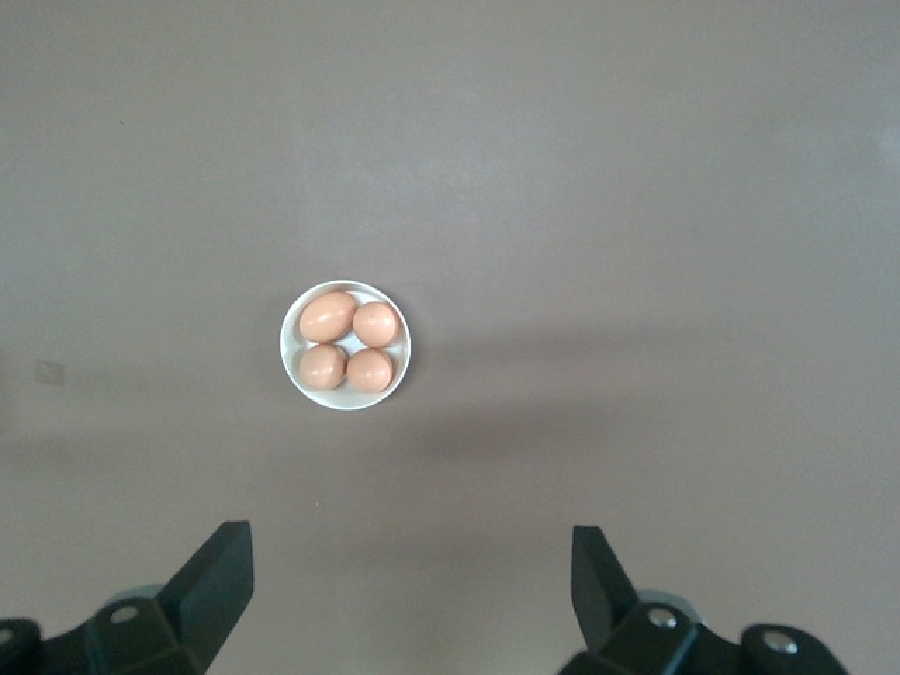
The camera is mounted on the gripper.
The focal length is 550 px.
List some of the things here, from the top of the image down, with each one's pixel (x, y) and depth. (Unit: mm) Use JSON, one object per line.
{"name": "brown egg", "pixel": [328, 317], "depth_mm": 495}
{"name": "brown egg", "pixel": [376, 324], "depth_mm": 486}
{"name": "brown egg", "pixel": [321, 367], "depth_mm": 495}
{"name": "brown egg", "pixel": [369, 370], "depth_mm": 492}
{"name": "white bowl", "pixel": [345, 397], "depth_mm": 507}

